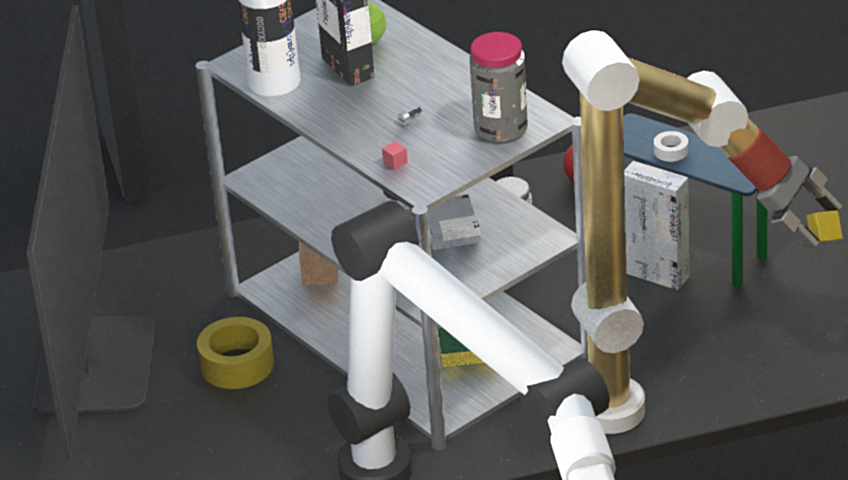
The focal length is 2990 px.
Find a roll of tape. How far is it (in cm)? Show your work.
Position in the image: (671, 151)
Opposite edges: (654, 146), (687, 146)
Size in the image = 687 - 654 = 33 px
True size ≈ 5.0 cm
Distance = focal length × true size / size in the image = 2990 × 5.0 / 33 = 453.0 cm
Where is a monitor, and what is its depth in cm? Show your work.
Position in the image: (71, 264)
Opposite edges: (80, 23), (96, 412)
Size in the image = √((96 - 80)² + (412 - 23)²) = 389 px
True size ≈ 58.8 cm
Distance = focal length × true size / size in the image = 2990 × 58.8 / 389 = 452.0 cm
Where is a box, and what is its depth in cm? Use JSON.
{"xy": [657, 225], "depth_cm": 452.9}
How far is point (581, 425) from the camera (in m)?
3.871
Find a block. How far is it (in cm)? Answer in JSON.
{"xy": [825, 226], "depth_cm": 430.1}
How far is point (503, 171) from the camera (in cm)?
471.0
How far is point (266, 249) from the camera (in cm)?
473.3
